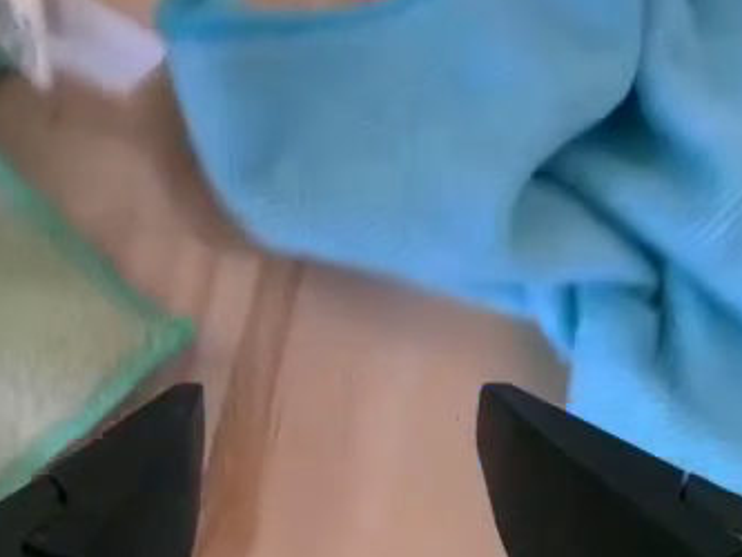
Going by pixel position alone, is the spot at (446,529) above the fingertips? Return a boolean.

False

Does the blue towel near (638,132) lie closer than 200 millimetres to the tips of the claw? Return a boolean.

True

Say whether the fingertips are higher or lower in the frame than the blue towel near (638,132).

Lower

